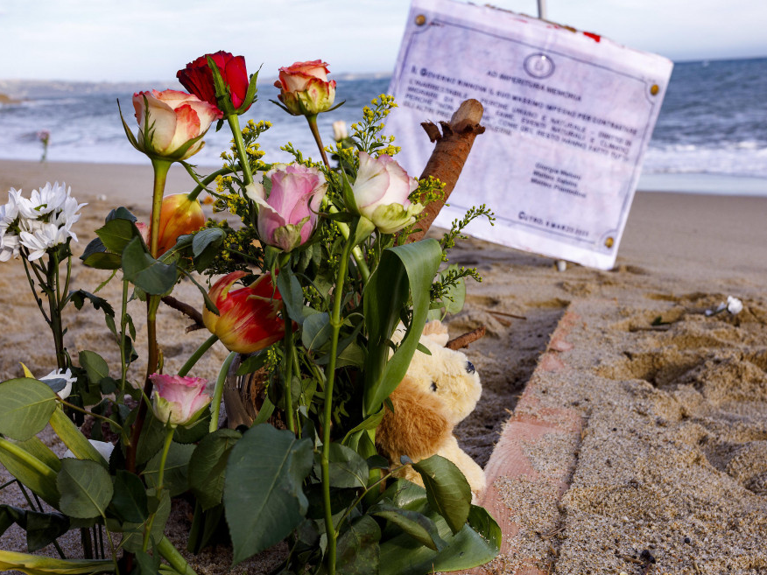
**Question:** Which object lies further away from the lens, the green leaf at (387, 310) or the teddy bear?
**Answer:** The teddy bear.

**Question:** depth from camera for the wooden stake at (449, 156)
**Answer:** Approximately 742 millimeters.

**Question:** What's the depth to the green foliage at (264, 488)?
**Answer:** Approximately 477 millimeters.

